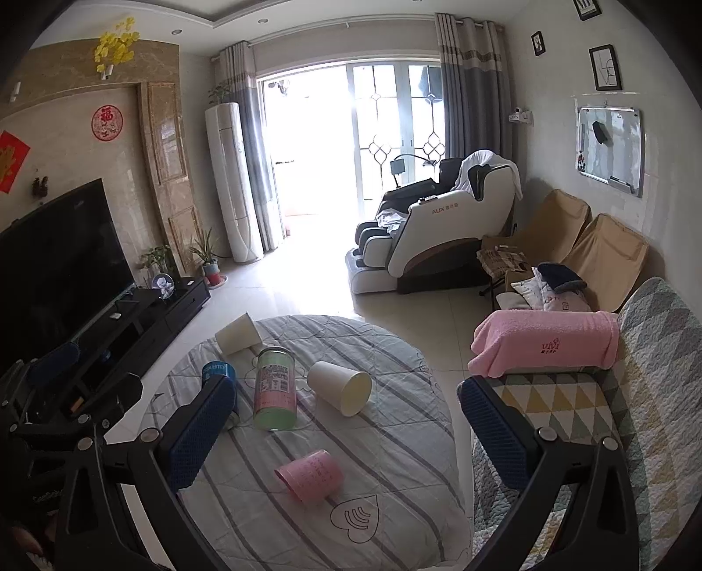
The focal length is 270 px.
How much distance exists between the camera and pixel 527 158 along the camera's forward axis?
1783 millimetres

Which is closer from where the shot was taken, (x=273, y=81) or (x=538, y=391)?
(x=538, y=391)

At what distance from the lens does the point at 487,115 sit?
6.036ft

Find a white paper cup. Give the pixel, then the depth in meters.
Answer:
(340, 388), 0.375 meters

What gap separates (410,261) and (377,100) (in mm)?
1842

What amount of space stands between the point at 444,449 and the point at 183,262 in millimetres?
2501

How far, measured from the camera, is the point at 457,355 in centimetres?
141.0

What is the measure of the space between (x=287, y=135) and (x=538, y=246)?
2999 mm

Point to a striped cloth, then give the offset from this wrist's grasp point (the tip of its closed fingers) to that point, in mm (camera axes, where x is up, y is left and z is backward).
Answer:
[394,439], offset (-166, -70, -227)

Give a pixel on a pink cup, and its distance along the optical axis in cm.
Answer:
(309, 481), 26.4 cm

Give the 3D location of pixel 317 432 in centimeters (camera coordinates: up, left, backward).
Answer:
(-20.0, 4.4, -37.8)

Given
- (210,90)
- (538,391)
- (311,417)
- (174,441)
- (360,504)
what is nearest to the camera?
(174,441)

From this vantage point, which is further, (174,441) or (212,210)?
(212,210)

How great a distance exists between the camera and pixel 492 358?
78.1 cm

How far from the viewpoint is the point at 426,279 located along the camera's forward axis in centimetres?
193.3

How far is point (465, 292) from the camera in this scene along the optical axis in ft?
6.359

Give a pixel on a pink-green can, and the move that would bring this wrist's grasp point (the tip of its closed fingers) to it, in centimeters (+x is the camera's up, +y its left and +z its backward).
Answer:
(275, 389), offset (-9.5, 10.7, -25.1)

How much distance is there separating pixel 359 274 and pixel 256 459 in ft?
5.525

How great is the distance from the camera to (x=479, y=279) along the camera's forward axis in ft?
6.406

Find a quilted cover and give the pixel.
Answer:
(619, 417)

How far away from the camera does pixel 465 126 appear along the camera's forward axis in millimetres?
1926

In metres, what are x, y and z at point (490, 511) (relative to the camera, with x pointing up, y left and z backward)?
(-0.550, -0.378, -0.473)

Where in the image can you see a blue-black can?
(218, 369)
